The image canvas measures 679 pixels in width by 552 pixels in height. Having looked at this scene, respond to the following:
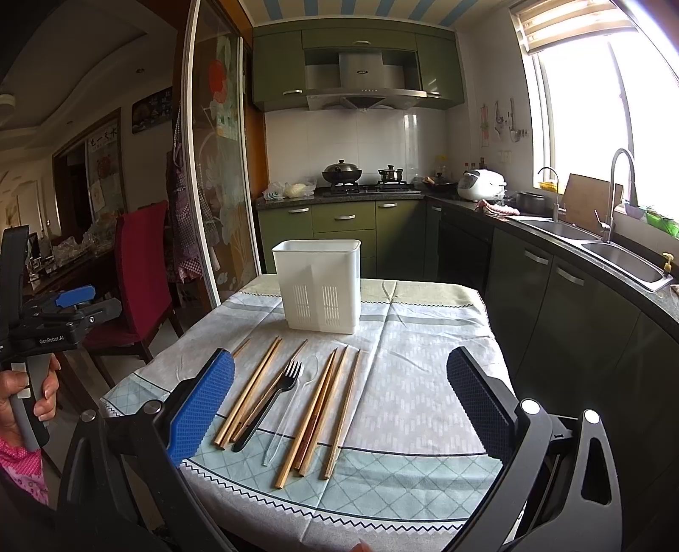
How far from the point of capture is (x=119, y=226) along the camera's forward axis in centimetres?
72.5

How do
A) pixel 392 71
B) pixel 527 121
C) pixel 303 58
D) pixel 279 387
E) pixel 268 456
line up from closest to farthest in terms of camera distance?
1. pixel 268 456
2. pixel 279 387
3. pixel 527 121
4. pixel 303 58
5. pixel 392 71

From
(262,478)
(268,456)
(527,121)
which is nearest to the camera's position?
(262,478)

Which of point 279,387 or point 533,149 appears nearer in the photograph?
point 279,387

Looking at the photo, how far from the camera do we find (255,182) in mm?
1909

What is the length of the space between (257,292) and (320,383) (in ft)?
1.205

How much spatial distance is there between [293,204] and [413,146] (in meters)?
1.296

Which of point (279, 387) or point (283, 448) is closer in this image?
point (283, 448)

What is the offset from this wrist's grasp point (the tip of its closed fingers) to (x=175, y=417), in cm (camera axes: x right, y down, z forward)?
(-5.4, 0.8, -6.4)

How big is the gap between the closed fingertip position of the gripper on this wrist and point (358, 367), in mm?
272

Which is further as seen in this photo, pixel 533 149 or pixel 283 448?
pixel 533 149

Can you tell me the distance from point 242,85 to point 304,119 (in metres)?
0.767

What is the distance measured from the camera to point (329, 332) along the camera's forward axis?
47.2 cm

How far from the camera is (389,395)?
12.82 inches

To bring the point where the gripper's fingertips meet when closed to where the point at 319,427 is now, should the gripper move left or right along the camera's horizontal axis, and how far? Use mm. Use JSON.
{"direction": "left", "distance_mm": 23}

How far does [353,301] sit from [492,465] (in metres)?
0.325

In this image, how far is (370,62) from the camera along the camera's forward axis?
1578 mm

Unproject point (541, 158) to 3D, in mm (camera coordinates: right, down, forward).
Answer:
(1313, -784, 1161)

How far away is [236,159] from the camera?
1.457m

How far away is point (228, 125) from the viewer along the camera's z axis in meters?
1.269

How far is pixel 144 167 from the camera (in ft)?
6.828

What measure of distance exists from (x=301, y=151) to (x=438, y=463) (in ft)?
7.887

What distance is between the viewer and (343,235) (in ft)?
6.364

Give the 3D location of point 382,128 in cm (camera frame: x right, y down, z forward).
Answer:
(41.9, -139.1, 209.2)

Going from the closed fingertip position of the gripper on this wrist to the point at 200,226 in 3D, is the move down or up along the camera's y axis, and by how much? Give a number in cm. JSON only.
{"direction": "up", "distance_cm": 26.2}

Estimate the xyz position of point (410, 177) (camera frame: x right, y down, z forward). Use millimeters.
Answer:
(688, -975, 2275)

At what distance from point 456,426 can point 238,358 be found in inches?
13.89
